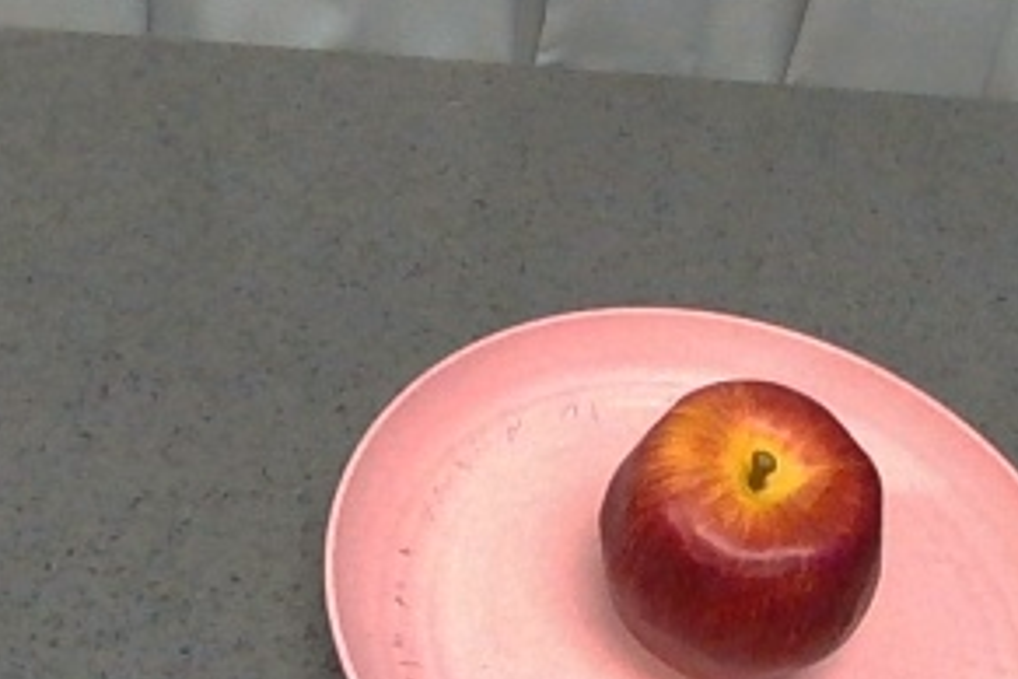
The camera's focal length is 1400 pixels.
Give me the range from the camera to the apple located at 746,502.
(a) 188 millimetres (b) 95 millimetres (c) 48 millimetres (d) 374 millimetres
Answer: (d) 374 millimetres
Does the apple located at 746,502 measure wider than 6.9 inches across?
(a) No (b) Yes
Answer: (a) No
